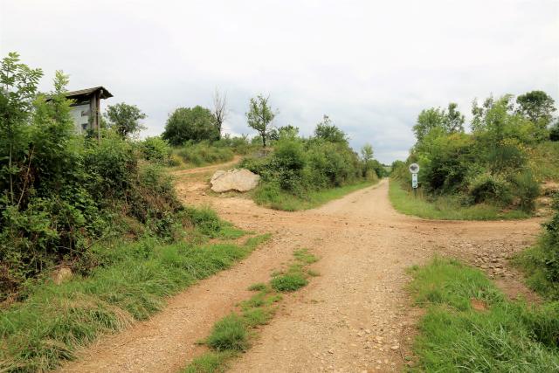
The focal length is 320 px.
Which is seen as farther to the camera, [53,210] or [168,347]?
[53,210]

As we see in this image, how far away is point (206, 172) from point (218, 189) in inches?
207

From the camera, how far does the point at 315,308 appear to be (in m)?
4.76

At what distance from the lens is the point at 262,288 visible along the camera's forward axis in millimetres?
5547

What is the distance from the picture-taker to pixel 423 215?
13.1 metres

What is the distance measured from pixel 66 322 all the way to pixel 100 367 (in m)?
0.84

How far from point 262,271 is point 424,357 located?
368 cm

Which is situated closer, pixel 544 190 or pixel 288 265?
pixel 288 265

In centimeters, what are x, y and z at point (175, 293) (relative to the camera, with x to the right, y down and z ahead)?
(-175, 180, 529)

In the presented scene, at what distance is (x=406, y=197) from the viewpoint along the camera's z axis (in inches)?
810

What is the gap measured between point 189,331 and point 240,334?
77 centimetres

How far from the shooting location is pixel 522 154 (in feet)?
47.9

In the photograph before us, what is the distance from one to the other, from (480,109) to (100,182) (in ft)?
91.4

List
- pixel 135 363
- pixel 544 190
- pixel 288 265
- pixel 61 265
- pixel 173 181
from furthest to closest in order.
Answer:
pixel 544 190
pixel 173 181
pixel 288 265
pixel 61 265
pixel 135 363

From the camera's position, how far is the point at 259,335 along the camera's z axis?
3.99m

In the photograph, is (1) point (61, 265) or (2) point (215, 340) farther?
(1) point (61, 265)

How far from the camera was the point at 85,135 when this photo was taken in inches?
312

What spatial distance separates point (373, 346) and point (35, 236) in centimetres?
545

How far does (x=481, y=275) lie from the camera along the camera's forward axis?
593cm

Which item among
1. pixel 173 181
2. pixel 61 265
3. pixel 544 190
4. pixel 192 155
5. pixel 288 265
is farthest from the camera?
pixel 192 155

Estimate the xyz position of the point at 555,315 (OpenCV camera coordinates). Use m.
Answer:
(3.21, 1.50, 3.67)

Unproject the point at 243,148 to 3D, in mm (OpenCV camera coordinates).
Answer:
(-4114, -4362, 35844)

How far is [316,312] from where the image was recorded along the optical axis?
183 inches
